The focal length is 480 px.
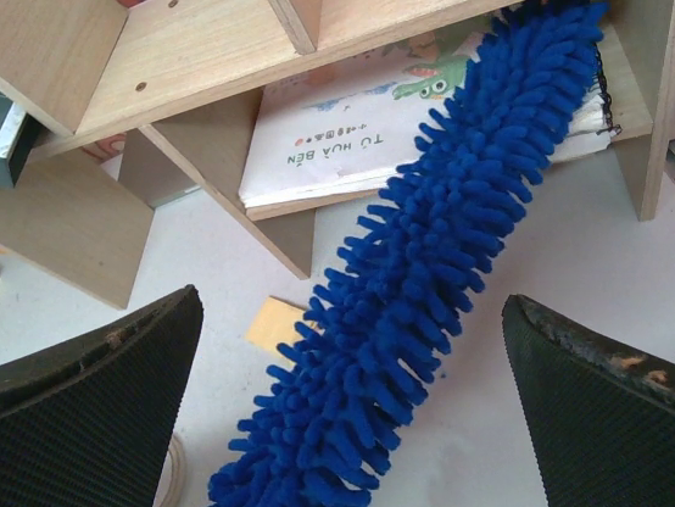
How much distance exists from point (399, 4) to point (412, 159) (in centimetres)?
11.4

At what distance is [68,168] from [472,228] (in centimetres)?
47.9

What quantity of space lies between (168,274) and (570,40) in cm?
49.8

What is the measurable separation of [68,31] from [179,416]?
14.01 inches

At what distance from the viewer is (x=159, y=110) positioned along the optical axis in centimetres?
31.5

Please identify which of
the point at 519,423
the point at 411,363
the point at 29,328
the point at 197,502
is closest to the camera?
the point at 411,363

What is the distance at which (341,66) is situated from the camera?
43.5cm

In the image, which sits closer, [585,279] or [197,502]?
[585,279]

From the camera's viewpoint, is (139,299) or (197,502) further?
(139,299)

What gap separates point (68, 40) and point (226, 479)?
31.4cm

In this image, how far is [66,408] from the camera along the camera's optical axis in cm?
8.3

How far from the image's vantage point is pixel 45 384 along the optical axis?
0.08m

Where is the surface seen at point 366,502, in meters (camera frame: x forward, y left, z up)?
(0.229, -0.014, -0.118)

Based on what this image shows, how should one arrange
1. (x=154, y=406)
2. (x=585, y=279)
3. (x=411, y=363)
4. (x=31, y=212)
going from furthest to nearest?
1. (x=31, y=212)
2. (x=585, y=279)
3. (x=411, y=363)
4. (x=154, y=406)

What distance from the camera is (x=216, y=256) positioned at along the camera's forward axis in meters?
0.58

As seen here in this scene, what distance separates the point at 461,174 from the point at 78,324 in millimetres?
550

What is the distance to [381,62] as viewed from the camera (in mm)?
412

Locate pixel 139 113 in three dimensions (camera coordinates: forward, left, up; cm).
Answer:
(31.9, 12.9, 9.1)

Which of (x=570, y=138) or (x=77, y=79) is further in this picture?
(x=77, y=79)

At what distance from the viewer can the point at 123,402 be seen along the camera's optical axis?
0.337 ft

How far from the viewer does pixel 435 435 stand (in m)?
0.38

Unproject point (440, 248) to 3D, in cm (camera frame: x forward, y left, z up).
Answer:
(26.1, -5.6, 0.3)

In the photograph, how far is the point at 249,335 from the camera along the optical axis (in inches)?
19.87
